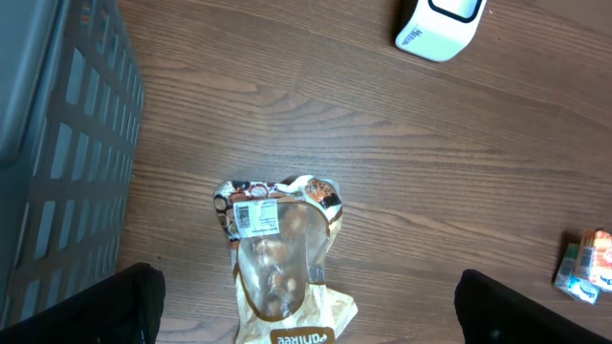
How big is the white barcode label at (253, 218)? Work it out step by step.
True span ≈ 4.6 cm
Edges: (236, 220), (277, 216)
Span in the image = √((277 - 236)² + (220 - 216)²) = 41 px
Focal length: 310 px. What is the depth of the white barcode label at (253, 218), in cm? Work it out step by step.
Depth = focal length × true span / span in the image = 310 × 4.6 / 41 = 34.8 cm
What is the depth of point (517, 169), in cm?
47.6
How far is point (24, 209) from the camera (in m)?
0.116
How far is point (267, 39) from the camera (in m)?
0.390
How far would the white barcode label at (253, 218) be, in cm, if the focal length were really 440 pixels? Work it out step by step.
Depth = focal length × true span / span in the image = 440 × 4.6 / 41 = 49.4 cm
